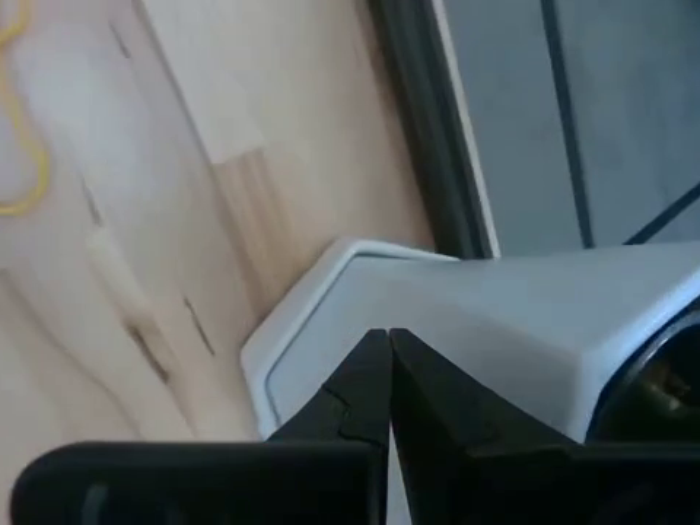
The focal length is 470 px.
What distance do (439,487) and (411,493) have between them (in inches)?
0.68

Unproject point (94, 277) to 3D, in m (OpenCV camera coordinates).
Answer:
(-0.091, 0.005, 0.165)

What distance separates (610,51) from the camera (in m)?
1.729

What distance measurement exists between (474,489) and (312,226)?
164mm

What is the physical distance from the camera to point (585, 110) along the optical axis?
1.689 m

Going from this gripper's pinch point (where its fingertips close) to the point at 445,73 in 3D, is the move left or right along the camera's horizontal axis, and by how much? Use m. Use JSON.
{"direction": "right", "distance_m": 0.036}

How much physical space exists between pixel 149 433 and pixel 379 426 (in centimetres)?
15.2

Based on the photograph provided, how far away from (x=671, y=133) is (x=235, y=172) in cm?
240.1

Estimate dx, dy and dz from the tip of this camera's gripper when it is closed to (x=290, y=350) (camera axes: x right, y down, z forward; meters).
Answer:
(-0.033, 0.017, 0.084)

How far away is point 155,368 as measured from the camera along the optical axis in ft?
0.593

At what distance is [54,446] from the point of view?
0.169 meters

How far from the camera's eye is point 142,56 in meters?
0.166

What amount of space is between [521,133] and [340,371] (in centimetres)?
159.0

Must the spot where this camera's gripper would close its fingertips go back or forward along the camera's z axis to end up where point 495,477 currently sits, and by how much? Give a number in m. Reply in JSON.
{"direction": "back", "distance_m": 0.059}

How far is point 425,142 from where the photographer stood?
0.229 meters

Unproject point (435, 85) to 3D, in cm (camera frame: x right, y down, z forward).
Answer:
(3.9, -8.2, 21.9)

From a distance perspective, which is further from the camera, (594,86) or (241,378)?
(594,86)

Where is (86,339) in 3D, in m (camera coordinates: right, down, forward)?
(-0.094, 0.027, 0.167)

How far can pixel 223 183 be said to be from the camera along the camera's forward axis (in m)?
0.187

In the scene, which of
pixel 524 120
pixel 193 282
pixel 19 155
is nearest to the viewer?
pixel 19 155

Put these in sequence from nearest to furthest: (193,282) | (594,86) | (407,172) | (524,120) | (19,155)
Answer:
(19,155)
(193,282)
(407,172)
(524,120)
(594,86)

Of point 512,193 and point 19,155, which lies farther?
point 512,193

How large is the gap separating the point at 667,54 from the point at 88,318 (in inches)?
95.23

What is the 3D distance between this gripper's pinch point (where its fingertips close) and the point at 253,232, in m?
0.104

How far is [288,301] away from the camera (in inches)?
8.03

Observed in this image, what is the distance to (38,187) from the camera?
153 mm
